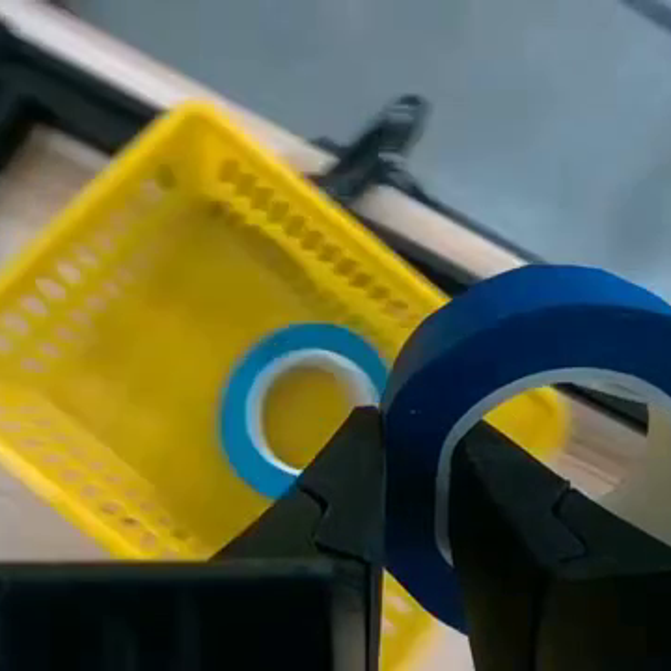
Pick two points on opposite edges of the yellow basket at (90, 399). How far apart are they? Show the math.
Real span ~ 11.3 cm
Opposite edges: (37, 491), (305, 179)
Span in the image = sqrt((305 - 37)**2 + (491 - 179)**2) = 411 px
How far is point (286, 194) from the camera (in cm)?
18.6
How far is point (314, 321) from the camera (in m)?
0.228
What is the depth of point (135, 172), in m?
0.177
